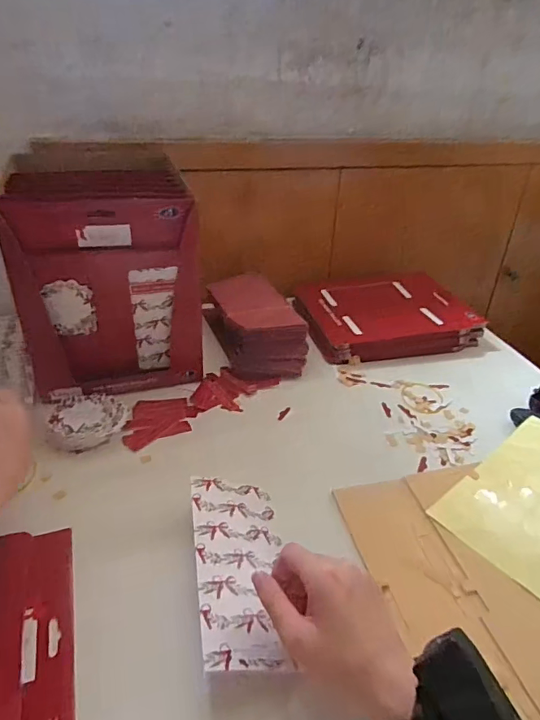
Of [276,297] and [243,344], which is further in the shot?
[276,297]

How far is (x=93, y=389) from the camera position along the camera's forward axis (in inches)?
23.62

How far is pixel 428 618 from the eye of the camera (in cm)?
39.1

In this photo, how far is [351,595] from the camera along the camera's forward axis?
313mm

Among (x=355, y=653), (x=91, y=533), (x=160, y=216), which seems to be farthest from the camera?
(x=160, y=216)

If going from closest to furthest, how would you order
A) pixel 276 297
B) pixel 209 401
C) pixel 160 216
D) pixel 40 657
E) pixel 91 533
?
pixel 40 657
pixel 91 533
pixel 160 216
pixel 209 401
pixel 276 297

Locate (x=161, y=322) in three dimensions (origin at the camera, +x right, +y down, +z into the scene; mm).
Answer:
(-133, -46, 590)

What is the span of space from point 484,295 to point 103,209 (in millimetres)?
841

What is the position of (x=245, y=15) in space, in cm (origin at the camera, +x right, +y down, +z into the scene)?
(-3.4, -47.2, 65.9)

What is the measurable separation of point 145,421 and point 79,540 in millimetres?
164

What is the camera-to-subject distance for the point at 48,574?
15.92 inches

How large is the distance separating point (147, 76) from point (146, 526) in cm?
59.2

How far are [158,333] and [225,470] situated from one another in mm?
193

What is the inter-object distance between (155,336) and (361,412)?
27.6cm

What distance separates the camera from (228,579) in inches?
15.16

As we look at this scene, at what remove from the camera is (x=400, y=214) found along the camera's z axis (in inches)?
34.21

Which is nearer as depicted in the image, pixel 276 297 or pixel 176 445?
pixel 176 445

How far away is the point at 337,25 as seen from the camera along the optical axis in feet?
2.279

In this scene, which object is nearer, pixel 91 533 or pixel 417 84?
pixel 91 533

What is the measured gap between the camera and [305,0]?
2.183 ft

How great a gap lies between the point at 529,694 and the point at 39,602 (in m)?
0.377

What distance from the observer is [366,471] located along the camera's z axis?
1.762 ft

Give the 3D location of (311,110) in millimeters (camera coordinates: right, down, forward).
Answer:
(64, -391, 752)
